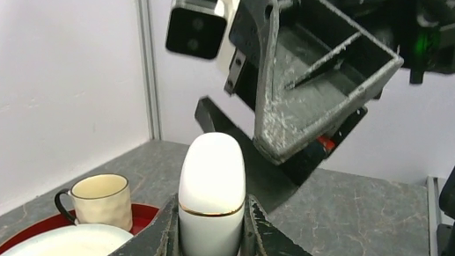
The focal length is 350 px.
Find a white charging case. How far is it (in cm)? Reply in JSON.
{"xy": [212, 176], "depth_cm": 10.9}
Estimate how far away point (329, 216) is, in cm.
61.3
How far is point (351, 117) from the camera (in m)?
0.201
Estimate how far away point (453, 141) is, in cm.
69.3
